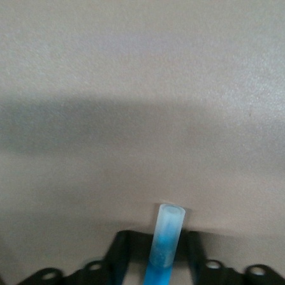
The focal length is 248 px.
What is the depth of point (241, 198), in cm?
14.5
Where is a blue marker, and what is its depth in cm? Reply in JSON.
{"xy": [165, 245], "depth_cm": 14.0}
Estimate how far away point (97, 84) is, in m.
0.135
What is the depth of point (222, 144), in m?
0.139
